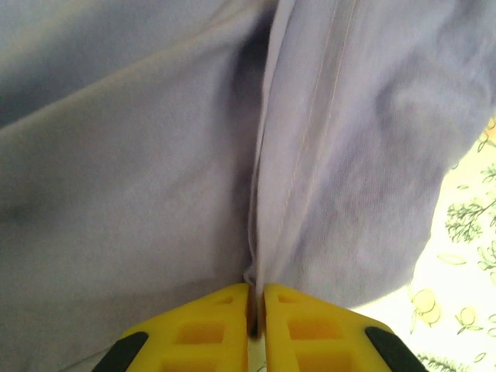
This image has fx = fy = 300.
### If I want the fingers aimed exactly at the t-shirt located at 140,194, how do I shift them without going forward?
left by 43 millimetres / up by 20 millimetres

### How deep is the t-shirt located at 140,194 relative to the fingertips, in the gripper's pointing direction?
~29 millimetres

